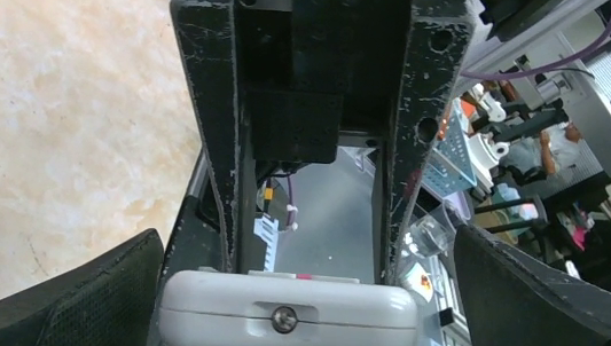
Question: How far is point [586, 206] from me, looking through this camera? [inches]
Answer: 178.6 inches

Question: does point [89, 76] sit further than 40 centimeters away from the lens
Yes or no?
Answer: yes

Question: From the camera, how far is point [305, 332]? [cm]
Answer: 9.8 centimeters

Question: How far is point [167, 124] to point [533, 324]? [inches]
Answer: 20.6 inches

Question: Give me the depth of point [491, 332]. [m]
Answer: 0.115 meters

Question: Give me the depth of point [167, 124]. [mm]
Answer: 570 millimeters

